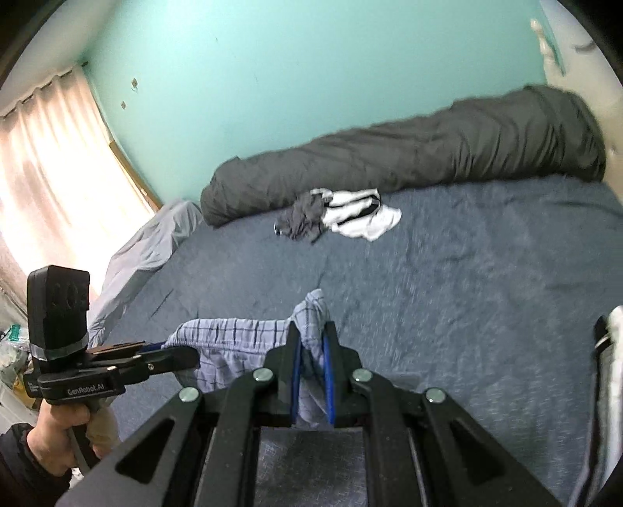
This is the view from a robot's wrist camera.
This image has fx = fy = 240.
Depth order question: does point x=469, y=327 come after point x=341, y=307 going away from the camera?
No.
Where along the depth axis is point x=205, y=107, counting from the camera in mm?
910
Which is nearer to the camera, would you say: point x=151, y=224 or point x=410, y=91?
point x=410, y=91
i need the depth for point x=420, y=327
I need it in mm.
369
